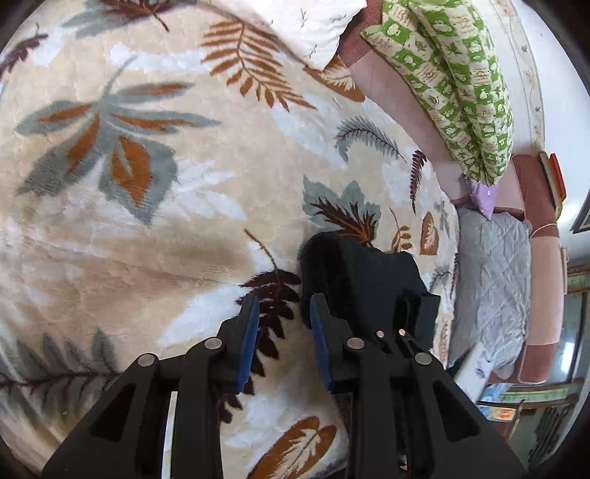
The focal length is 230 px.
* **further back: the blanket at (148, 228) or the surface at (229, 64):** The surface at (229, 64).
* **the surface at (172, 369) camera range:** 6.7 cm.
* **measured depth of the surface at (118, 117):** 11.5 cm.
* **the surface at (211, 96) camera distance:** 16.6 cm.
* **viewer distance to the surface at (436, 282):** 46.8 cm.
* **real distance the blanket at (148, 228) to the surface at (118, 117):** 9.2 cm.
